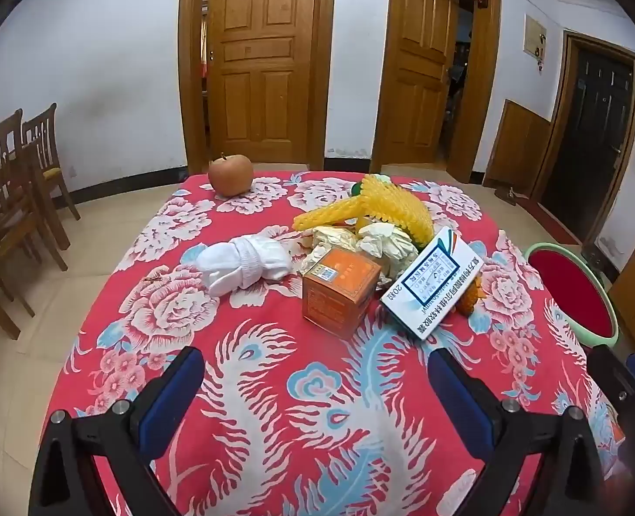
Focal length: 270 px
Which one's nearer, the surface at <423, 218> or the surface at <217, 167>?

the surface at <423, 218>

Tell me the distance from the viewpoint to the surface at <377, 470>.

0.126 m

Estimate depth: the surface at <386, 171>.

2.043 m

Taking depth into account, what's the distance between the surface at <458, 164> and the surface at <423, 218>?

2.354 m

